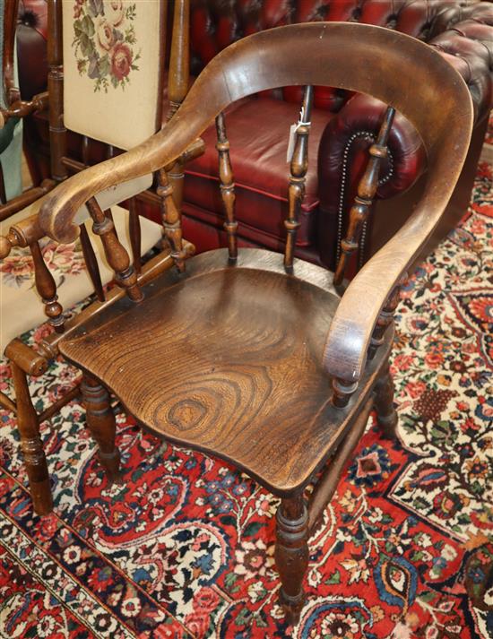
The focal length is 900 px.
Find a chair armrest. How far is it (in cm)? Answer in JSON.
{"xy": [378, 287], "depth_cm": 105.7}
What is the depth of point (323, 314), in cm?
137.1
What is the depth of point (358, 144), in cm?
158.3
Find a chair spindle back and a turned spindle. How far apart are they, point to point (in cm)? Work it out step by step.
Chair spindle back: at (364, 196), depth: about 129.8 cm
Turned spindle: at (297, 177), depth: about 137.0 cm
Difference in the image plane: about 10.1 cm
Depth difference = 137.0 - 129.8 = 7.2 cm
Total distance = sqrt(difference in the image plane^2 + depth difference^2) = sqrt(10.1^2 + 7.2^2) = 12.4 cm
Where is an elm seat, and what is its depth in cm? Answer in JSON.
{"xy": [227, 362], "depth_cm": 130.3}
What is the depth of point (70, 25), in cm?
152.9
